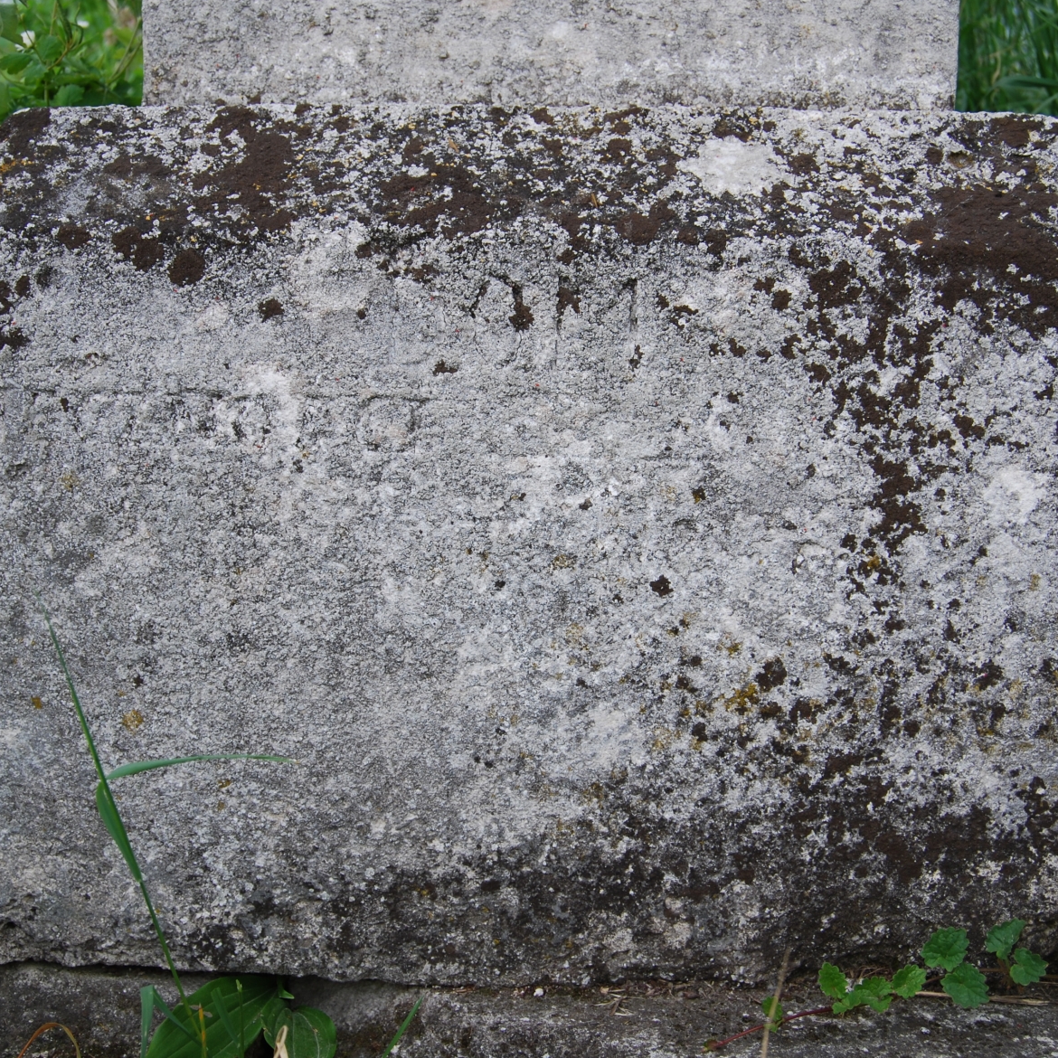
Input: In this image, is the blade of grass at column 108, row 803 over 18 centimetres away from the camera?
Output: Yes
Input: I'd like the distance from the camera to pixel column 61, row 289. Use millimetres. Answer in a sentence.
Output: In camera coordinates, pixel column 61, row 289 has a depth of 497 millimetres.
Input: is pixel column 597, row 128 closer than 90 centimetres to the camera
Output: Yes
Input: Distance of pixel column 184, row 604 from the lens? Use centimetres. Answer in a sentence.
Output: Pixel column 184, row 604 sits 51.1 centimetres from the camera.
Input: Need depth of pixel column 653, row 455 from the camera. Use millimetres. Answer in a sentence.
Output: From the lens, pixel column 653, row 455 is about 501 millimetres away.
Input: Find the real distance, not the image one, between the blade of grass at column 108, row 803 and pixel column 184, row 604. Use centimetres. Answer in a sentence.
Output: The Euclidean distance from the blade of grass at column 108, row 803 to pixel column 184, row 604 measures 10.1 centimetres.
